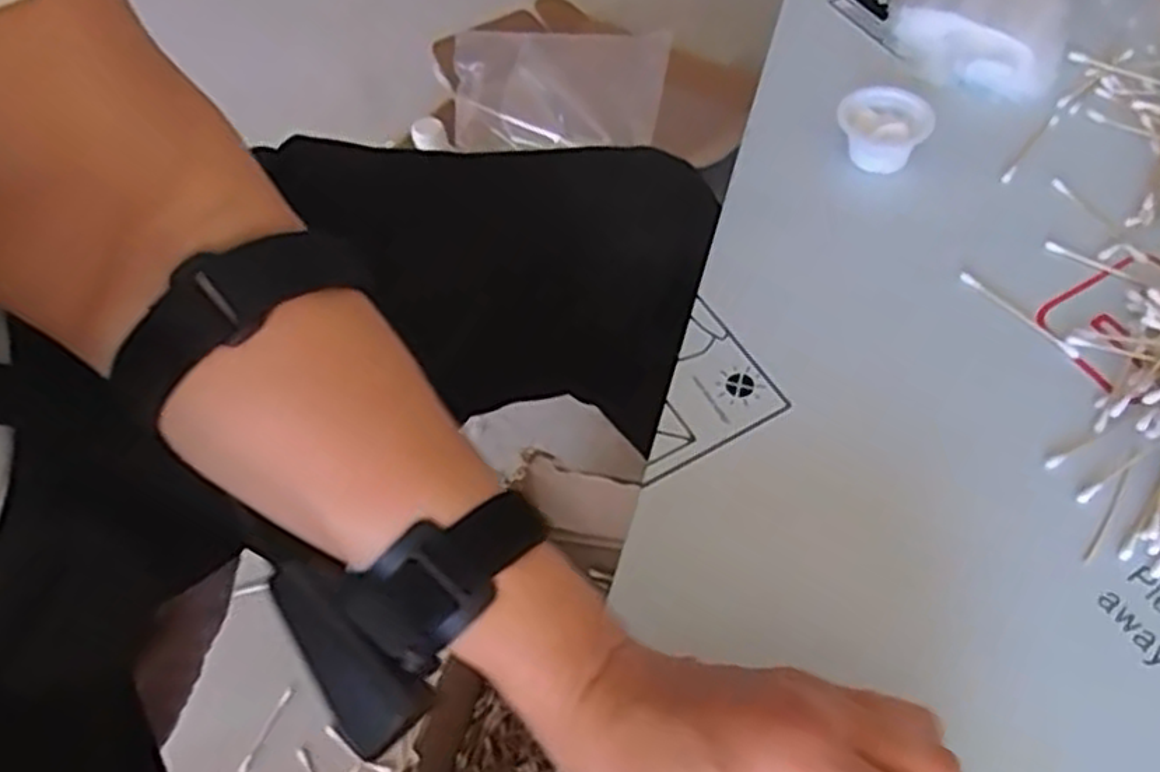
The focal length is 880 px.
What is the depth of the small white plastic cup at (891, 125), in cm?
52.5
